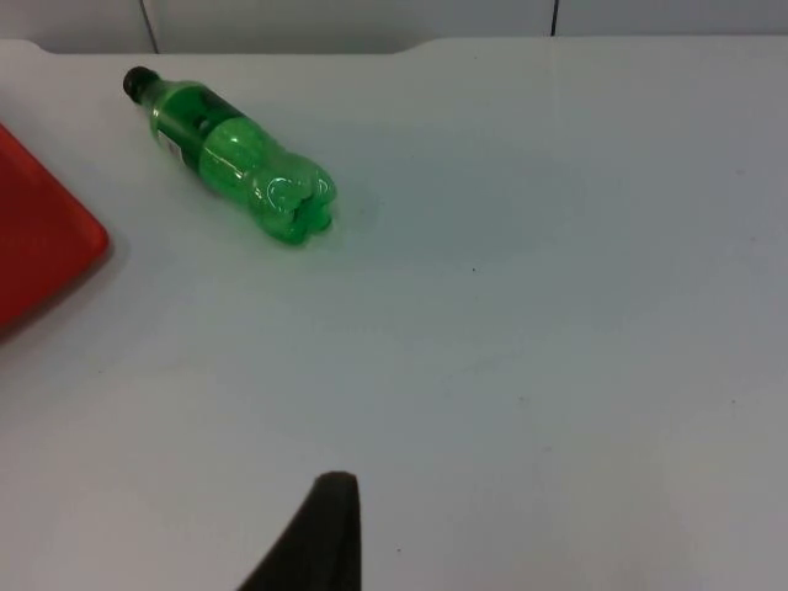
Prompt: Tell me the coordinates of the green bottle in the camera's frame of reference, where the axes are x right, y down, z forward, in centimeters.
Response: (-7.4, -8.7, 52.2)

